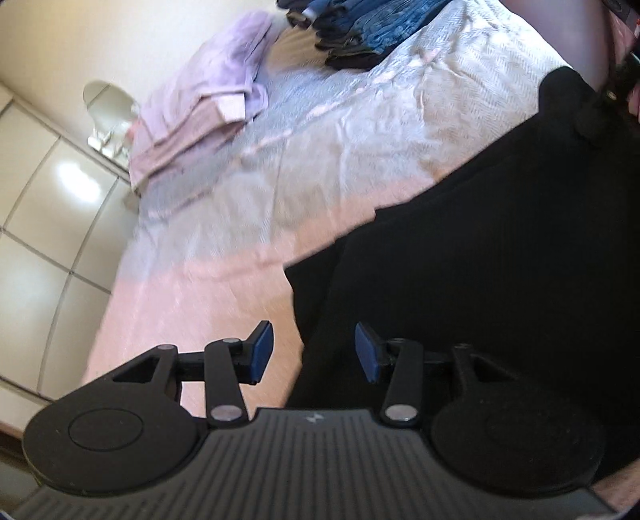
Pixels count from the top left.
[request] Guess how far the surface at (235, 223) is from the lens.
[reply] Approximately 0.51 m
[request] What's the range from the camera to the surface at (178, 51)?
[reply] Approximately 1.05 m
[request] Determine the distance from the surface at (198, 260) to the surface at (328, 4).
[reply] Approximately 0.53 m
